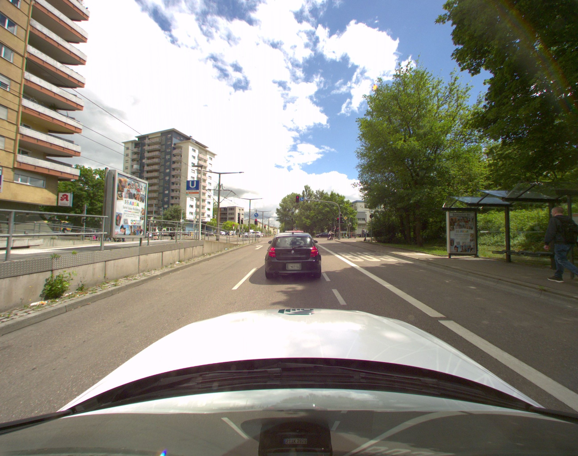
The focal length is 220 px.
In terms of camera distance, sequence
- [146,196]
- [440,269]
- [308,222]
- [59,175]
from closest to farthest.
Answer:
[146,196], [440,269], [59,175], [308,222]

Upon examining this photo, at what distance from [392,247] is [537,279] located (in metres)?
10.6

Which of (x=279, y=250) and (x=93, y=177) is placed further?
(x=93, y=177)

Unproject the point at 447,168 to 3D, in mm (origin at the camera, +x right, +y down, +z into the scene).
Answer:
(10069, -3758, 14070)

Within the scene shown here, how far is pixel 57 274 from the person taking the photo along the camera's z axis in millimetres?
4465

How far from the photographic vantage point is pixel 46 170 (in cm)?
2275

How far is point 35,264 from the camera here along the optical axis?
4059 mm

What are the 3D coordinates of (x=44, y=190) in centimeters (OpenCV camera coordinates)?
(-2657, -386, 2308)

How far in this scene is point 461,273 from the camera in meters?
7.06

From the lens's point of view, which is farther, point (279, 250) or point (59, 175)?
point (59, 175)

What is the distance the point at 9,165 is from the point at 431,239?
4009 cm

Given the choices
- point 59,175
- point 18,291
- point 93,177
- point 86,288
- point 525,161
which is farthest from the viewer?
point 93,177

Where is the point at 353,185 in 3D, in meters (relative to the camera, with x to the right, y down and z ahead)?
(5.05, -3.35, 17.97)

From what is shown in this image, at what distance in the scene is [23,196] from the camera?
21.4 meters

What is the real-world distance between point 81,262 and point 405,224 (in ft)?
75.6

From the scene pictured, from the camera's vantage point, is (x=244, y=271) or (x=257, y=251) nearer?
(x=244, y=271)

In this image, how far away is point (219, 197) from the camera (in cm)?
3034

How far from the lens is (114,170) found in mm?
5965

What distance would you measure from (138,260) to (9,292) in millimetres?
3084

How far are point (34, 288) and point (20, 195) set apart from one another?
2803 centimetres

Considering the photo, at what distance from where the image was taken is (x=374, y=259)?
1058 centimetres

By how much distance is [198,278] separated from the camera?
22.0 ft

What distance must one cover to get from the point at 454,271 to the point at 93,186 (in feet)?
143
